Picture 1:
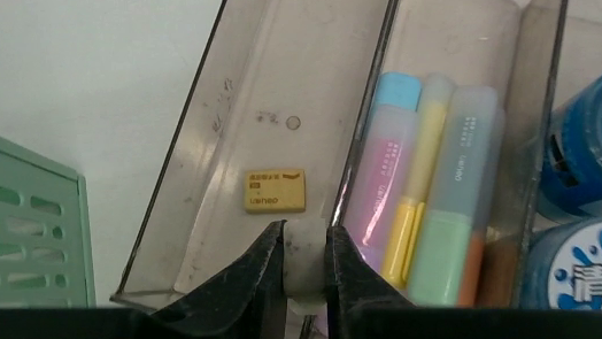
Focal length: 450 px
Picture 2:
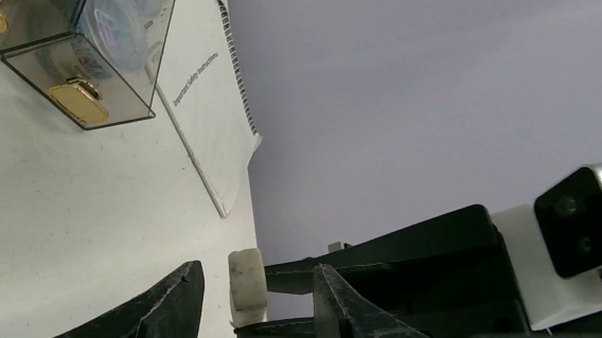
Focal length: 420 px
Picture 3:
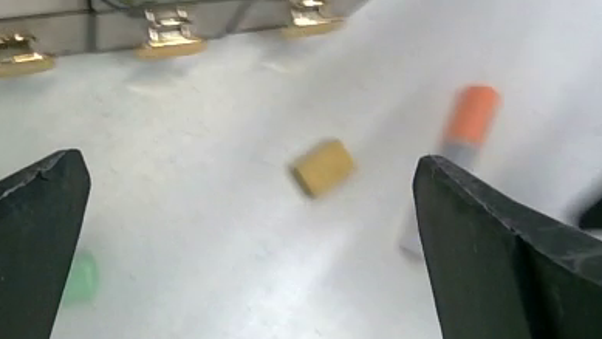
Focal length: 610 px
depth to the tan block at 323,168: 14.5 inches
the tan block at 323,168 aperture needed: 1.5 inches
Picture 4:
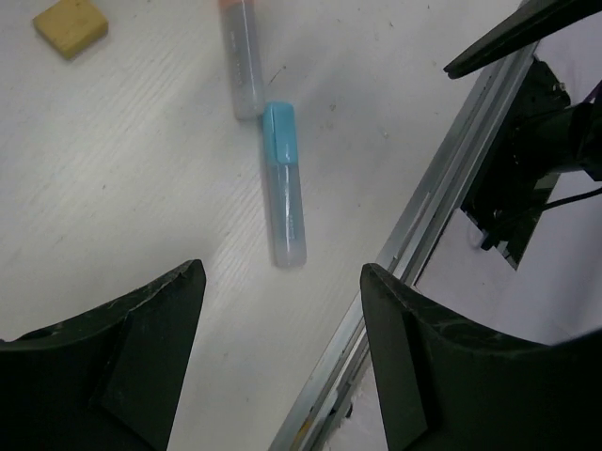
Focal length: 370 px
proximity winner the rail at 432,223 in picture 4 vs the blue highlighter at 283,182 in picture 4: The blue highlighter
